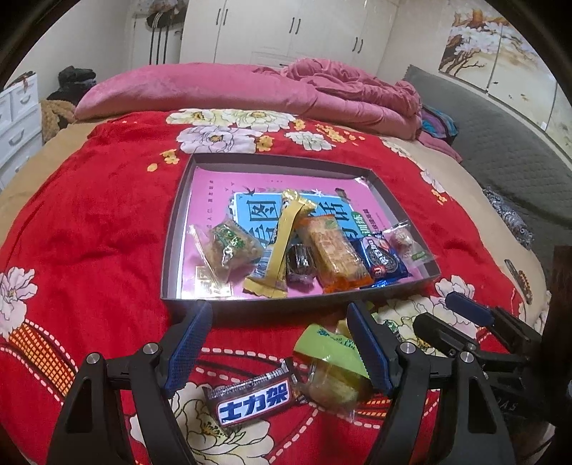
The spot at column 119, row 227 is how far from the camera, in cm? Use a full sentence.
Answer:
The depth at the spot at column 119, row 227 is 20.1 cm.
depth of the spot at column 335, row 153
Answer in cm. Use a full sentence.
Answer:
The distance between the lens and the spot at column 335, row 153 is 39.0 cm.
If I'm looking through this camera, how far away is the spot at column 222, row 425, in cm? Use a full sentence.
Answer:
The camera is separated from the spot at column 222, row 425 by 10.5 cm.
Are the camera and the spot at column 206, row 139 less than 60 cm apart? Answer yes or no.
Answer:
yes
Distance between the spot at column 162, row 348 and the spot at column 335, row 153 please
Answer in cm. Use a full sentence.
Answer:
The segment joining the spot at column 162, row 348 and the spot at column 335, row 153 has a length of 41.4 cm.
which one closer to camera, the spot at column 394, row 351 or the spot at column 425, row 298? Use a full sentence.
Answer:
Out of the spot at column 394, row 351 and the spot at column 425, row 298, closest to the camera is the spot at column 394, row 351.
